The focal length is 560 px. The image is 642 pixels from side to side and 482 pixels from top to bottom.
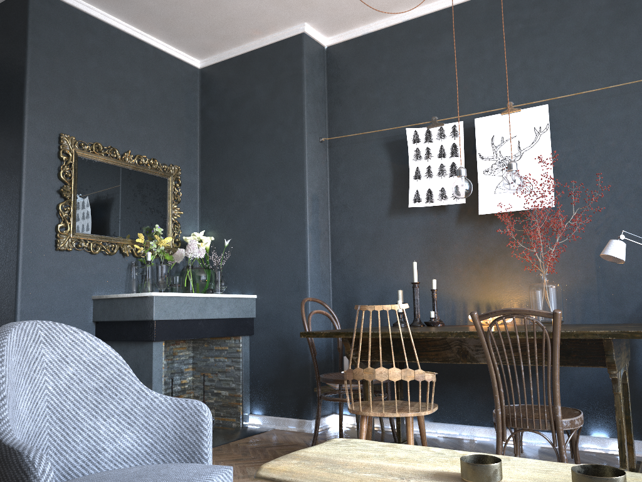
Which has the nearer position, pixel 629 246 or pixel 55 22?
pixel 629 246

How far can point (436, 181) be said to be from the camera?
377cm

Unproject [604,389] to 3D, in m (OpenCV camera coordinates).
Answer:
(1.63, 0.80, 3.20)

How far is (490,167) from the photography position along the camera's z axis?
3.57m

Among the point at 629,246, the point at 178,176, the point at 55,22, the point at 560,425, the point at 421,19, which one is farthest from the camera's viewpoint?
the point at 178,176

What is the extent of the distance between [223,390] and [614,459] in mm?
2622

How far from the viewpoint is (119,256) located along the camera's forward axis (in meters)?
3.97

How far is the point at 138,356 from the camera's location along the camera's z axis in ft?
11.6

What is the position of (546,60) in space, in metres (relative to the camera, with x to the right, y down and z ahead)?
(1.43, -1.20, 3.54)

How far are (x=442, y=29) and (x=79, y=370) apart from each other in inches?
135

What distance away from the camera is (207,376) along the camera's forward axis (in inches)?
170

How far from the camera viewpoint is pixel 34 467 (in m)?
1.01

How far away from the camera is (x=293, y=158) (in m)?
4.18

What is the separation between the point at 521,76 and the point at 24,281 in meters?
3.38

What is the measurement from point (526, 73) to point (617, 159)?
0.81 metres

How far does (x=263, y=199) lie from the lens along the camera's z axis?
430 cm

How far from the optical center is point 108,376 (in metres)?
1.54

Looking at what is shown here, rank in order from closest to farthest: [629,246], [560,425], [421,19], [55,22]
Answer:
1. [560,425]
2. [629,246]
3. [55,22]
4. [421,19]

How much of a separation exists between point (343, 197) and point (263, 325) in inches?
45.1

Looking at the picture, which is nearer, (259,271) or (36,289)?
(36,289)

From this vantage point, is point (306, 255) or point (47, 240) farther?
point (306, 255)

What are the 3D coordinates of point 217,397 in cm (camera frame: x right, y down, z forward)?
(-79, 113, 424)

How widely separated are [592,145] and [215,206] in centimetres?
279
